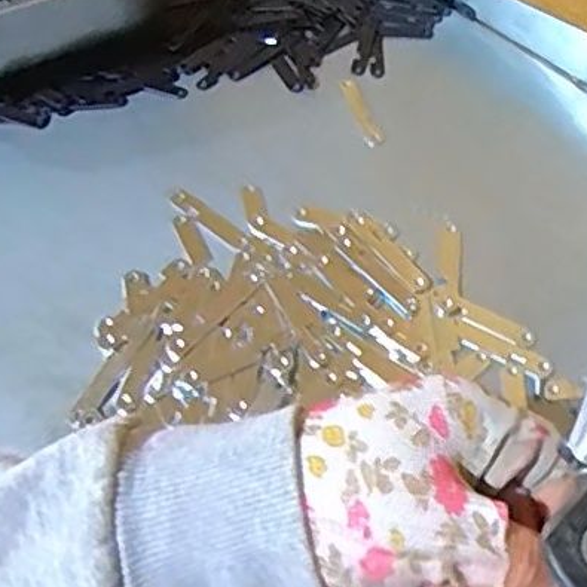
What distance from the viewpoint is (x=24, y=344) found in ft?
1.34

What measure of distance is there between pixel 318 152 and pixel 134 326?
5.43 inches

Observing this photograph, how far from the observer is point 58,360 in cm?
39.8

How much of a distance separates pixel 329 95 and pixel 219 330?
16.4cm

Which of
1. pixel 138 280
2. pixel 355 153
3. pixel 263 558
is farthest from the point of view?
pixel 355 153

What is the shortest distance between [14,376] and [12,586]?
148mm

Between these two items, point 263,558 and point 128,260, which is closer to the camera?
point 263,558

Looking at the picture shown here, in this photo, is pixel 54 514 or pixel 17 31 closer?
pixel 54 514

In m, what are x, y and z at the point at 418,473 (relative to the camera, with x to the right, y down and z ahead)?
(0.039, 0.054, 0.262)

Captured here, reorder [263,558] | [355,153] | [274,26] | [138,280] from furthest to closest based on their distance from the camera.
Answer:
1. [274,26]
2. [355,153]
3. [138,280]
4. [263,558]

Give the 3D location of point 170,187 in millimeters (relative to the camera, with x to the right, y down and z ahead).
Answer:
(-64, -56, 446)

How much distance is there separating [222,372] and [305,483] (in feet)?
0.43

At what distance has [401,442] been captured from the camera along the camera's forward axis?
0.27 metres

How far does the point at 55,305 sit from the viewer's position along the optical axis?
41.3 cm

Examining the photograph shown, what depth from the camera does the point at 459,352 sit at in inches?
15.06

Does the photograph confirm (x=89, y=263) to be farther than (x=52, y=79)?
No

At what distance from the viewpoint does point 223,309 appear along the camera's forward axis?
401 millimetres

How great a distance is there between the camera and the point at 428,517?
0.26 meters

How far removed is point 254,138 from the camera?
46.3 cm

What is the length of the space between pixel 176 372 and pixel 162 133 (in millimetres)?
154

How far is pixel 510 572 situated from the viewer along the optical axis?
26.2 centimetres

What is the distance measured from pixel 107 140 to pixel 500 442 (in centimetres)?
29.0

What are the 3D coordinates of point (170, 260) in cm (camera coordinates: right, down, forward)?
(-5.9, -1.7, 41.9)
